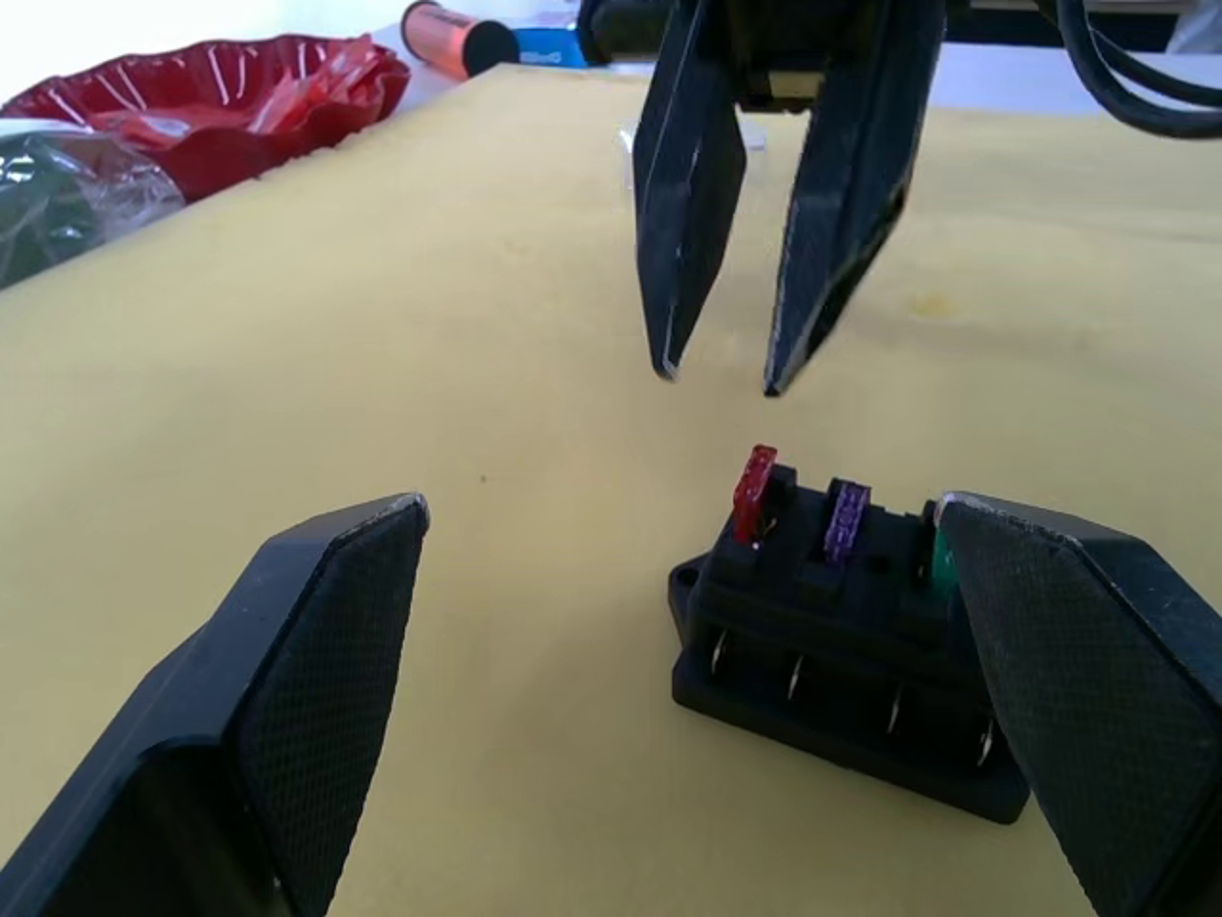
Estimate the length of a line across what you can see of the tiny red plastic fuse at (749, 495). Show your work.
Physical span: about 2.0 cm
Opposite edges: (739, 540), (762, 446)
Span in pixels = sqrt((762 - 739)^2 + (540 - 446)^2) = 97 px
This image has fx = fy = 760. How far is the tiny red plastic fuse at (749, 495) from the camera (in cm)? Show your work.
Depth = focal length * physical span / span in pixels = 760 * 2.0 / 97 = 15.7 cm
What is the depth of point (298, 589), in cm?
7.0
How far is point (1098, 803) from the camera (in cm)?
7.0
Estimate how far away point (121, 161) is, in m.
0.377
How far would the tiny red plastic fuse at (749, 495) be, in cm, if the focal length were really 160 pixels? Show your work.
Depth = focal length * physical span / span in pixels = 160 * 2.0 / 97 = 3.3 cm
